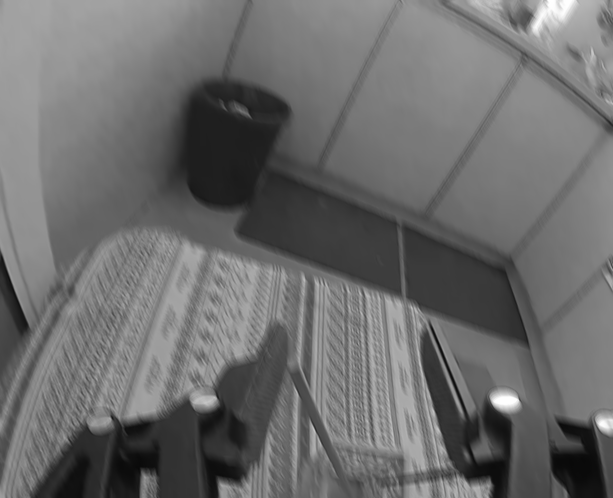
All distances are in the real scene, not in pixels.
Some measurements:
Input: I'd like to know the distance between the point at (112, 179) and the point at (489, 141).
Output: 103.9 cm
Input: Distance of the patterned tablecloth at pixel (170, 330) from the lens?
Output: 39.7 cm
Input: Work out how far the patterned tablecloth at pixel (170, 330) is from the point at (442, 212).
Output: 103.4 cm
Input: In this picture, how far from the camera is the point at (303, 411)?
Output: 37.9 cm
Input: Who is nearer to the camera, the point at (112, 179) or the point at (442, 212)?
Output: the point at (112, 179)
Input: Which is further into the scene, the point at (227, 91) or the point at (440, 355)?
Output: the point at (227, 91)
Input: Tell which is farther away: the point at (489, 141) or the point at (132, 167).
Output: the point at (489, 141)
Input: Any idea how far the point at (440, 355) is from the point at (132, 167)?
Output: 78.9 cm
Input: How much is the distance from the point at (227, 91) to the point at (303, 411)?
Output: 87.5 cm
